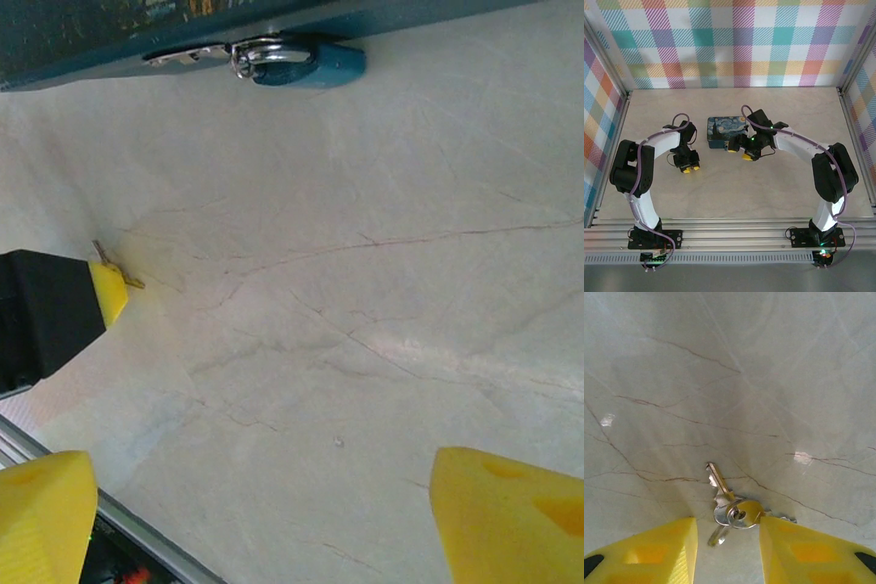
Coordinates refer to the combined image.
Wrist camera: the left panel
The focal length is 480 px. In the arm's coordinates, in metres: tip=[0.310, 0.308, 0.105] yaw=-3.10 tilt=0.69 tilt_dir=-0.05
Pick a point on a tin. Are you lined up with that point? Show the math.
Tin: pixel (112, 31)
Where the gripper would land if it went straight down: (436, 311)
Offset right in the picture ≈ -0.052 m
Offset up in the picture ≈ 0.081 m
Picture right, in the arm's axes = (cos(yaw), sin(yaw)) = (cos(-3.10), sin(-3.10)) = (-0.999, -0.042)
Picture up, in the arm's axes = (-sin(yaw), cos(yaw)) = (0.042, -0.999)
Move = offset right × picture right + offset up × picture up = -0.052 × (-0.999, -0.042) + 0.081 × (0.042, -0.999) = (0.055, -0.079) m
Goal = tip + move = (0.310, 0.308) + (0.055, -0.079) = (0.365, 0.229) m
Distance to move = √(0.055² + (-0.079)²) = 0.096 m
Lined up (within 0.02 m)? 0.096 ≥ 0.02, so no
